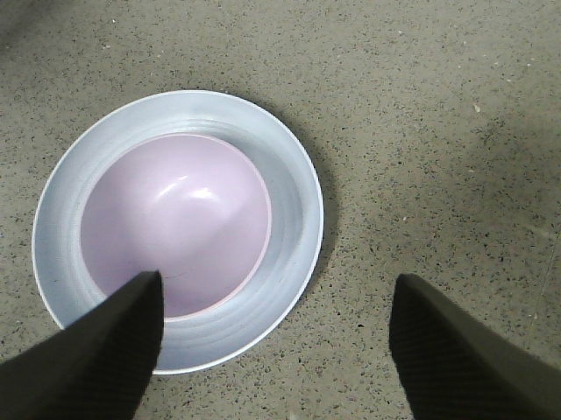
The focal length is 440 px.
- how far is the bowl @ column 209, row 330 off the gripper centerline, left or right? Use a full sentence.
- The lateral offset of the bowl @ column 209, row 330 from the gripper fingertips is 5.1 cm to the left.
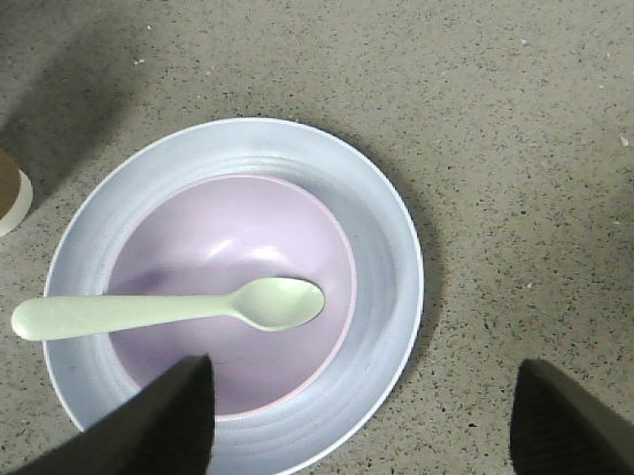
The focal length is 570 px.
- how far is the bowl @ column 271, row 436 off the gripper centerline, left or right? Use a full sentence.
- The lateral offset of the bowl @ column 271, row 436 from the gripper fingertips is 5.3 cm to the left.
